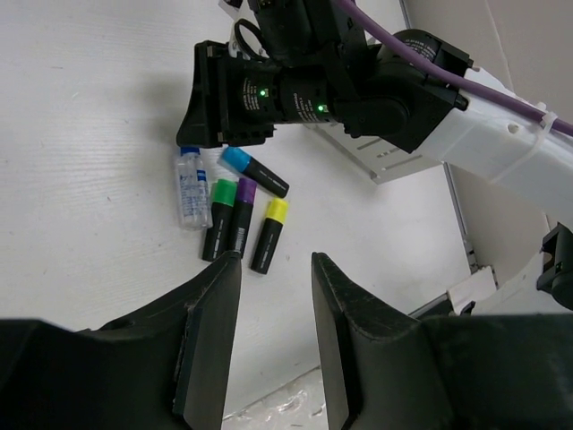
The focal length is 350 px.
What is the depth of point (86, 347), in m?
0.043
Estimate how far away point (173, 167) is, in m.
0.421
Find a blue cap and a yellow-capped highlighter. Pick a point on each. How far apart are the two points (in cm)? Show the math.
Blue cap: at (234, 156), depth ≈ 45.6 cm
Yellow-capped highlighter: at (277, 210), depth ≈ 47.9 cm
Difference across the image ≈ 8.9 cm
Depth difference = 47.9 − 45.6 = 2.3 cm
Straight-line distance = √(difference across the image² + depth difference²) = √(8.9² + 2.3²) = 9.2 cm
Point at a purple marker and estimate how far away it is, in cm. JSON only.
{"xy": [247, 185], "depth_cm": 45.8}
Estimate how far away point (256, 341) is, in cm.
44.7
